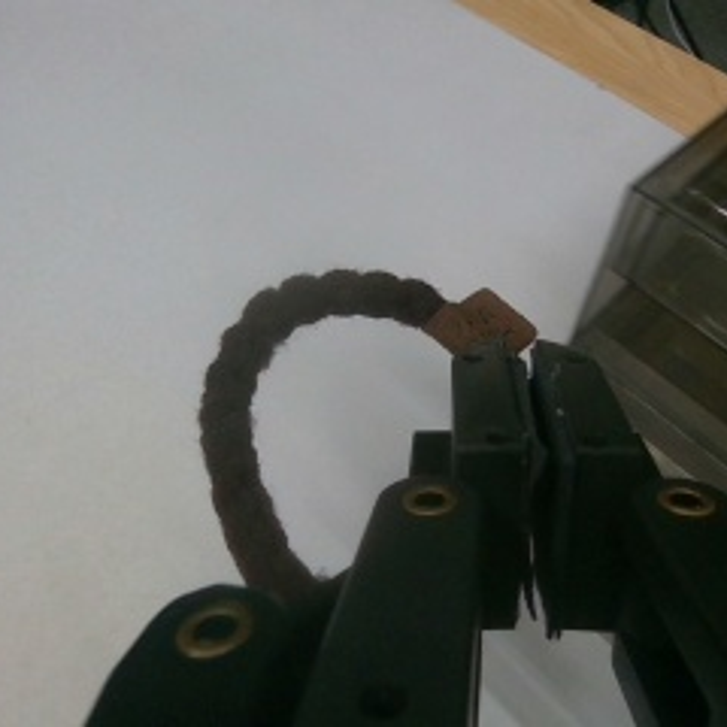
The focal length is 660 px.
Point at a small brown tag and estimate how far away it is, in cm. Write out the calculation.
Location: (474, 322)
Endpoints: (459, 352), (508, 303)
Size in the image = sqrt((508 - 459)^2 + (352 - 303)^2) = 69 px
Actual size: about 1.0 cm
Depth = focal length * actual size / size in the image = 660 * 1.0 / 69 = 9.6 cm
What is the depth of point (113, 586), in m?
0.21
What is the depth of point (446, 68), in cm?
35.7
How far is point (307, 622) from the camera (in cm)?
6.2
